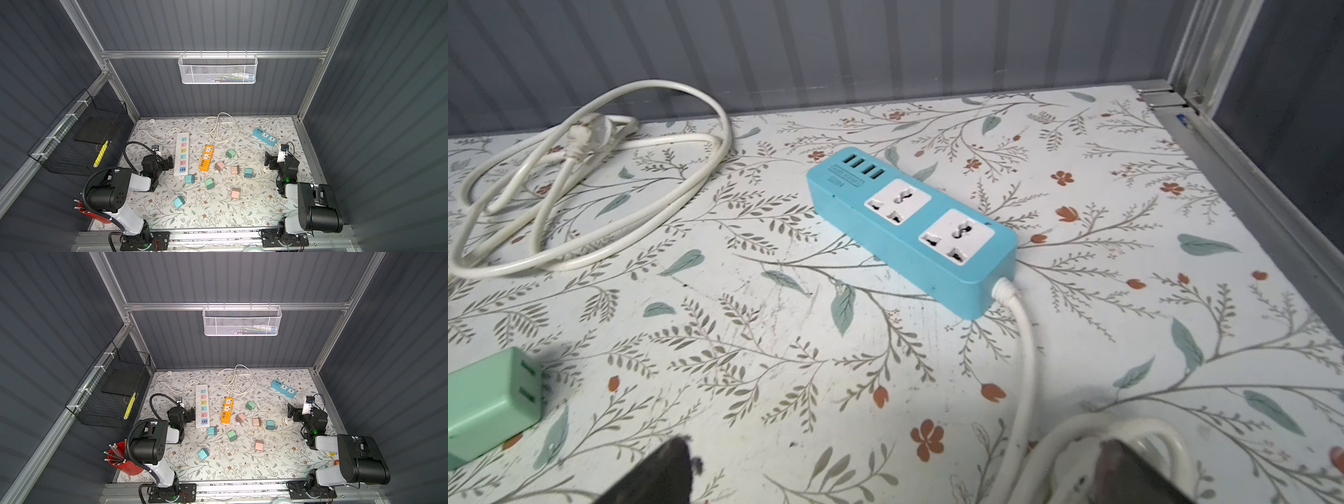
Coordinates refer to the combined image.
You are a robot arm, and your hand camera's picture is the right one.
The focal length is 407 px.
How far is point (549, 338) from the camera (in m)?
0.261
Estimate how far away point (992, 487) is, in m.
0.179
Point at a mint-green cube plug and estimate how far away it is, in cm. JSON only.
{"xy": [471, 410], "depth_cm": 20.0}
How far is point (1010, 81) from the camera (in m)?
0.464
